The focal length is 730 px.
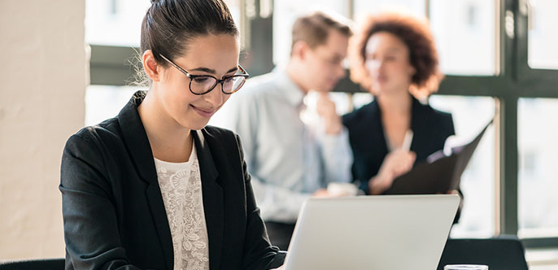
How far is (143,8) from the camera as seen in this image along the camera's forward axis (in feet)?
10.2

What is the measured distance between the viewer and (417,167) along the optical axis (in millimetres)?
2616

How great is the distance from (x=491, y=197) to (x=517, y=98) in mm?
527

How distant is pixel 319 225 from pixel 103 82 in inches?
78.3

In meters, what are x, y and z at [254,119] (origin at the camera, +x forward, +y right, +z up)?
(2.91, -0.10, 0.06)

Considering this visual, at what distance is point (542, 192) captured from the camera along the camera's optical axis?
3.93 metres

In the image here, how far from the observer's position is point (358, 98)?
3559 mm

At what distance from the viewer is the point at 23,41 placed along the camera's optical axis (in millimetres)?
2352

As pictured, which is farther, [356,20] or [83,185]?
[356,20]

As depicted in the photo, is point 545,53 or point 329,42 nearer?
point 329,42

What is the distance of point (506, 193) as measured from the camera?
148 inches

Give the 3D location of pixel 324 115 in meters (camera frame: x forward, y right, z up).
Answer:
(3.18, 0.20, 0.09)

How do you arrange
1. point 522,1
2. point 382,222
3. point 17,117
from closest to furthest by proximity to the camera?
point 382,222
point 17,117
point 522,1

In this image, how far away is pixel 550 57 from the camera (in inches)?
155

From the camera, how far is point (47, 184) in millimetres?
2372

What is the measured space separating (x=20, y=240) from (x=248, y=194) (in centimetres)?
90

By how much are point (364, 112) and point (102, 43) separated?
46.7 inches

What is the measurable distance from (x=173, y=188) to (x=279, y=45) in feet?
5.90

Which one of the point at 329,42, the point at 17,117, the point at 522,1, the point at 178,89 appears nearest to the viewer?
the point at 178,89

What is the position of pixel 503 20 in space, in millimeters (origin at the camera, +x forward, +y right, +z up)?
(3772, 1161, 590)

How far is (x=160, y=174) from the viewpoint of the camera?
5.62ft

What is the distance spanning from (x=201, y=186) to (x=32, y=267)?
1.42 feet

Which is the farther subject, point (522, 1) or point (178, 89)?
point (522, 1)
